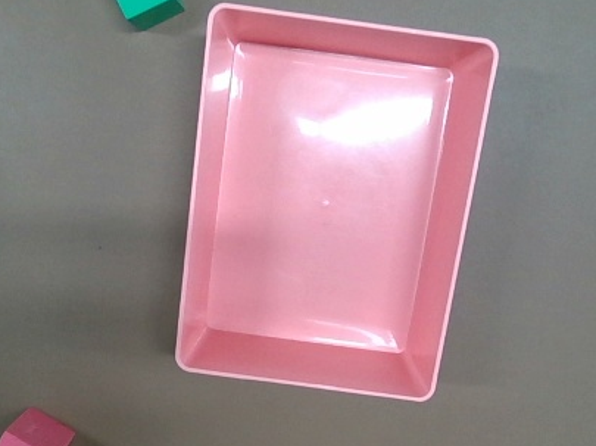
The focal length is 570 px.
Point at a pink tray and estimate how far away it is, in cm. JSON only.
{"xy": [340, 127], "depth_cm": 57.6}
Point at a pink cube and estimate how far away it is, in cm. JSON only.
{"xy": [33, 443], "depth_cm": 59.9}
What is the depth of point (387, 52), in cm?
53.3
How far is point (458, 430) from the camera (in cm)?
64.1
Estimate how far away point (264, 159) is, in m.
0.584
